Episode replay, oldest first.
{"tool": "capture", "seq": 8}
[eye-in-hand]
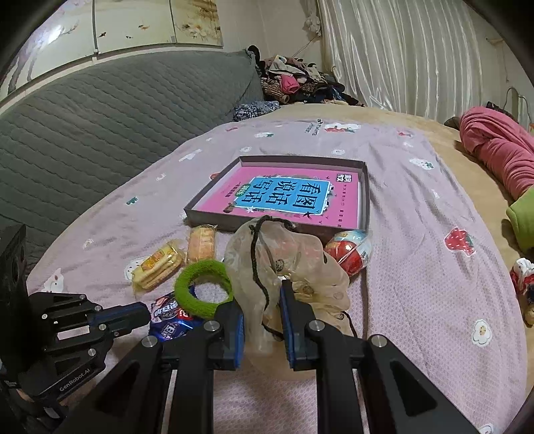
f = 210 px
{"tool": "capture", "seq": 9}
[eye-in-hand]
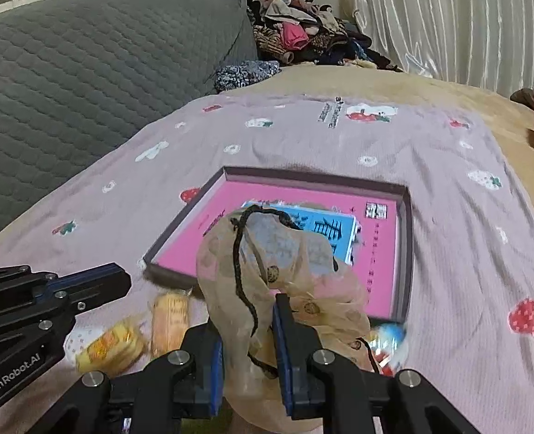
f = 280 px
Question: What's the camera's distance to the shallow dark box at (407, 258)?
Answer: 291 millimeters

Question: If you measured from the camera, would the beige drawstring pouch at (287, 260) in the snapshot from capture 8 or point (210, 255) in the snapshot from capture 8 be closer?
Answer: The beige drawstring pouch at (287, 260) in the snapshot from capture 8

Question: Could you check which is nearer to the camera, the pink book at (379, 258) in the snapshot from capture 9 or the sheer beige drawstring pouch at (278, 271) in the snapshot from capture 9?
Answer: The sheer beige drawstring pouch

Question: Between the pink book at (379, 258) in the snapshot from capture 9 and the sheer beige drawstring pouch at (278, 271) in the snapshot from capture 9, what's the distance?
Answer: 250 millimeters

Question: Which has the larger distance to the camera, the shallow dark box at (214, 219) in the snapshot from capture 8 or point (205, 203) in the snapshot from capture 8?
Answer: Point (205, 203) in the snapshot from capture 8

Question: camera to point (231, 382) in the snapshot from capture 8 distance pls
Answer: 144 millimeters

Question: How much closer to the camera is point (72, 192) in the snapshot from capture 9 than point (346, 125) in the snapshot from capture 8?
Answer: 177 millimeters

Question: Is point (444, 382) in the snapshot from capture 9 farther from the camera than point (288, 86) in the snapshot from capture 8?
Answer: No

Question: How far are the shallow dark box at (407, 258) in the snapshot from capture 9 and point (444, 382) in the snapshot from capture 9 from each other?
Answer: 148 millimeters

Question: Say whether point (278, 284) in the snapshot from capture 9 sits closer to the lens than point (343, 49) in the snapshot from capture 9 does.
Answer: Yes

